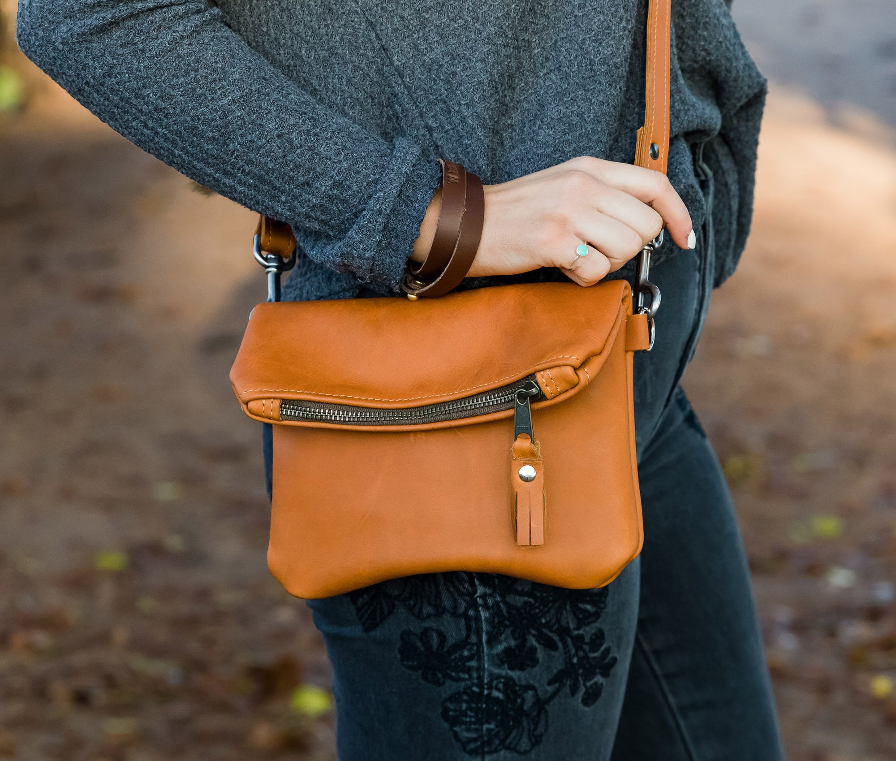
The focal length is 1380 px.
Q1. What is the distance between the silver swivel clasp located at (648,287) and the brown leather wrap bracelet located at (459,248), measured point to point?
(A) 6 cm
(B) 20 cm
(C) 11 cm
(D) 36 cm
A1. C

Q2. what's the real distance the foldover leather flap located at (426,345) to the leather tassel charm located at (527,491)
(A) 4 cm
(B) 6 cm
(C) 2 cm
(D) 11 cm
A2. D

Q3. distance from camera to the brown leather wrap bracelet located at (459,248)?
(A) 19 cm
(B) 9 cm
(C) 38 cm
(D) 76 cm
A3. D

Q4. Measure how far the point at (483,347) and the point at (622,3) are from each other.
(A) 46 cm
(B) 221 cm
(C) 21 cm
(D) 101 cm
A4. C

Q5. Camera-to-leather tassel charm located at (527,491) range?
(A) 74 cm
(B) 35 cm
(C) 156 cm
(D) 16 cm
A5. A

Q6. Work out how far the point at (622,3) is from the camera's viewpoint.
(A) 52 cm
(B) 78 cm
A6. B

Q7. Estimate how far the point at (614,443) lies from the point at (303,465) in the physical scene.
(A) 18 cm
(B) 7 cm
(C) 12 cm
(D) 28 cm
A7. A

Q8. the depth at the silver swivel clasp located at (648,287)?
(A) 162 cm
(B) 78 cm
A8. B

